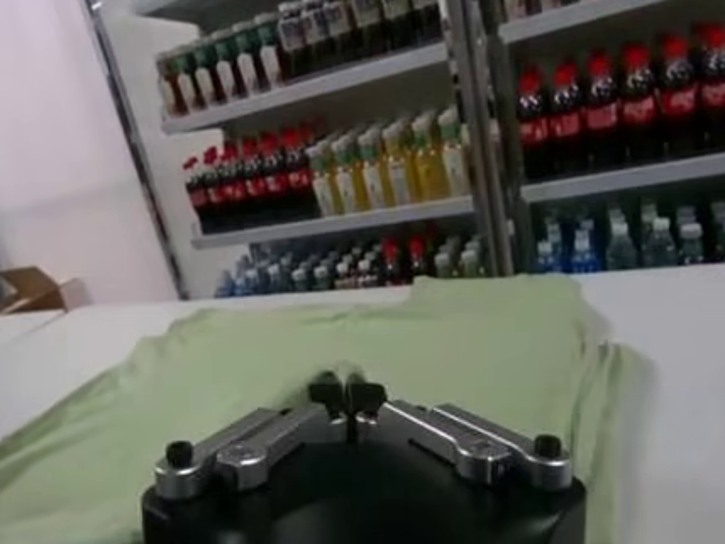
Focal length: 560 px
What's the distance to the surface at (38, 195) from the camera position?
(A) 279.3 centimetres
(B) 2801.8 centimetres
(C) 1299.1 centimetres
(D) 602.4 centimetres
A

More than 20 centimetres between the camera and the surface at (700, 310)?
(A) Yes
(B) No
A

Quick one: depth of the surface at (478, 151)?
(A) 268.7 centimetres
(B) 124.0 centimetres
B

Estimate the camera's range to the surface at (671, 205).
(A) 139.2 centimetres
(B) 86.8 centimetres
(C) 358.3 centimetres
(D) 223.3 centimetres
A

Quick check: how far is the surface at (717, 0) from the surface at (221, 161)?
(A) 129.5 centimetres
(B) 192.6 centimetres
A

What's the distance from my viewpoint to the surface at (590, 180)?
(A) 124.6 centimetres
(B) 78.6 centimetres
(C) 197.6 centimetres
A

